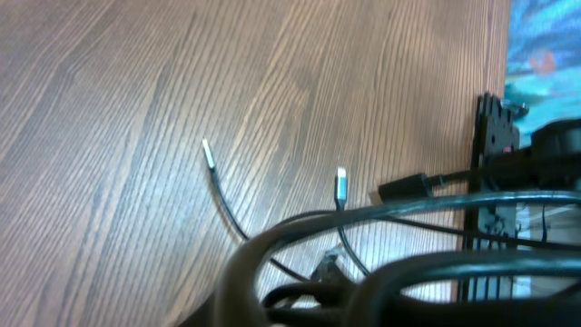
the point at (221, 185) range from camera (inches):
14.3
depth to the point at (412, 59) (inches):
20.0
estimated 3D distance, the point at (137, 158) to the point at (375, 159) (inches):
12.5
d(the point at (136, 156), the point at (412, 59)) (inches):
18.0
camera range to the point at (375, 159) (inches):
17.2
